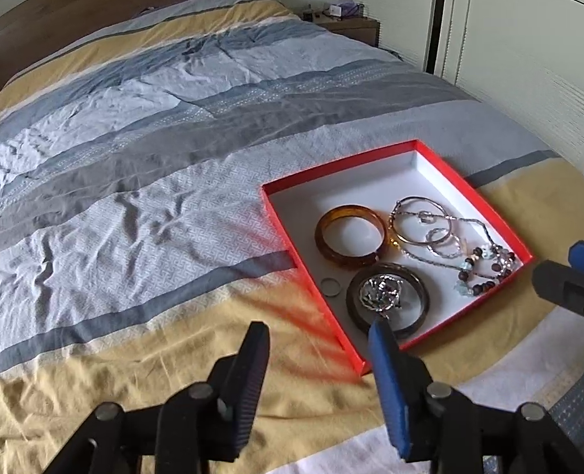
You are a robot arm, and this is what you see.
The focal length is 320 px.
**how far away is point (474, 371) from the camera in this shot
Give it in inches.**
8.5 in

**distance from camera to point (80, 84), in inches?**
32.7 in

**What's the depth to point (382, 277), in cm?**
28.4 cm

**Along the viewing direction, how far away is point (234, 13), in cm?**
113.4 cm

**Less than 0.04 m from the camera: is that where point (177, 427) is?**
no

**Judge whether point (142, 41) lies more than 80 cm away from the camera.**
yes

